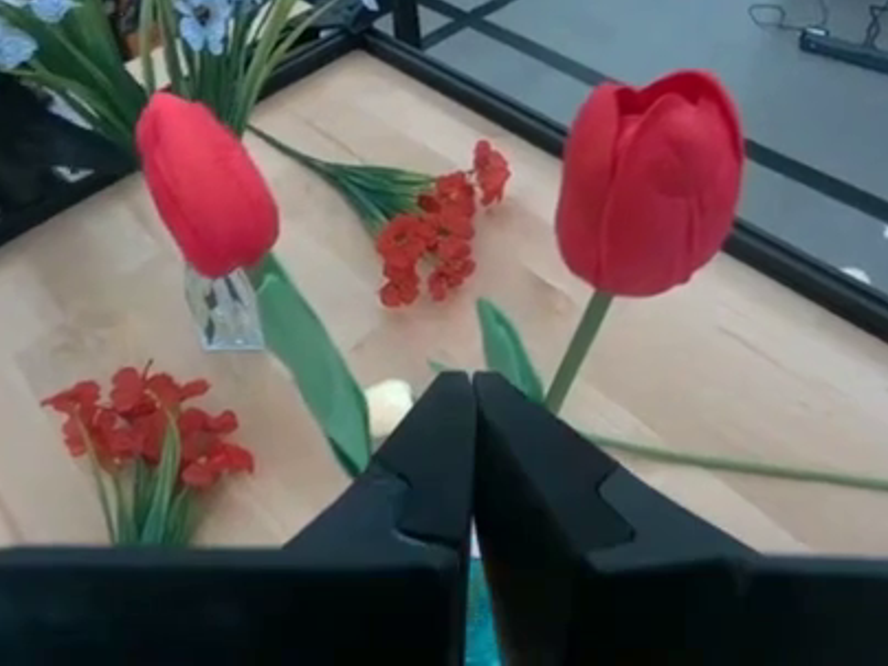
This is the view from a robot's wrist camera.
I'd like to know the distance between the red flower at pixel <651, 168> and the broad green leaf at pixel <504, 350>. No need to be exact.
~3 in
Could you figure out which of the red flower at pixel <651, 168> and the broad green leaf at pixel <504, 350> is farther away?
Probably the broad green leaf.
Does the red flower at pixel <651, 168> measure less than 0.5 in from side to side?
no
